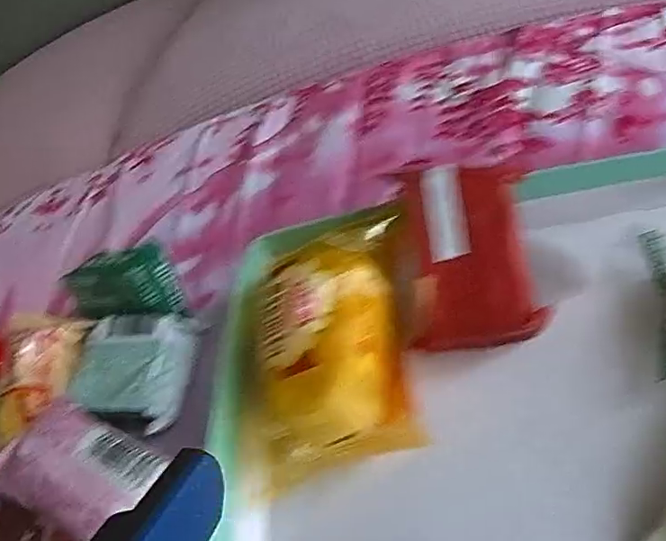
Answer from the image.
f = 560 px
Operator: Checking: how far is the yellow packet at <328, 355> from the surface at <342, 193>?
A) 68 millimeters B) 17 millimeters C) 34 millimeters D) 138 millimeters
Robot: D
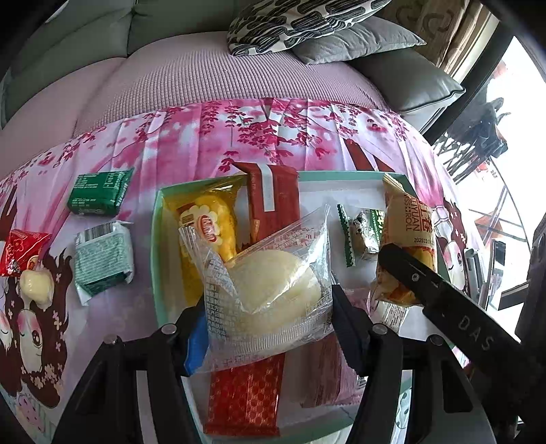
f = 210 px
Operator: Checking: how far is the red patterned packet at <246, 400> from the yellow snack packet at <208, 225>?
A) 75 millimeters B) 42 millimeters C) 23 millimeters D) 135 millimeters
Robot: D
